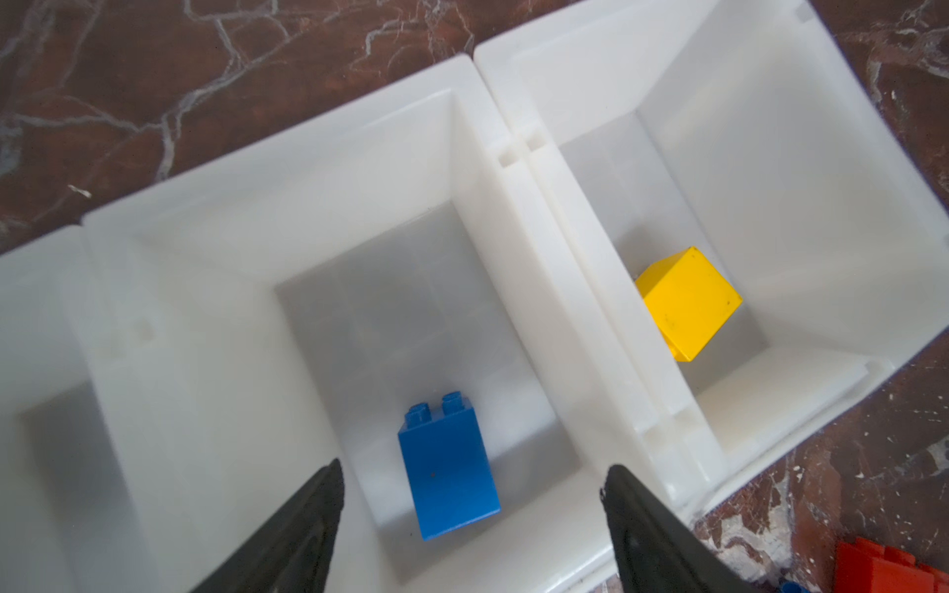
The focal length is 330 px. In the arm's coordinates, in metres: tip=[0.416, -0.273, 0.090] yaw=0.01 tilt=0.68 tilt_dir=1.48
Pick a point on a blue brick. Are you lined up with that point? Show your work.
Blue brick: pixel (445, 476)
Going straight down, the gripper lands at: (465, 452)
Gap right in the image ≈ -0.008 m
Gap up in the image ≈ -0.009 m
Image right, in the arm's axes = (cos(yaw), sin(yaw)) = (cos(0.01), sin(0.01)) = (1.000, 0.010)
Image up, in the arm's axes = (-sin(yaw), cos(yaw)) = (-0.010, 1.000)
Move = gap right × image right + gap up × image up = -0.008 × (1.000, 0.010) + (-0.009) × (-0.010, 1.000) = (-0.008, -0.009) m
New position = tip + move = (0.416, -0.273) + (-0.008, -0.009) = (0.408, -0.282) m
Length of the move = √((-0.008)² + (-0.009)²) = 0.012 m
Lined up (within 0.02 m)? 0.012 < 0.02, so yes
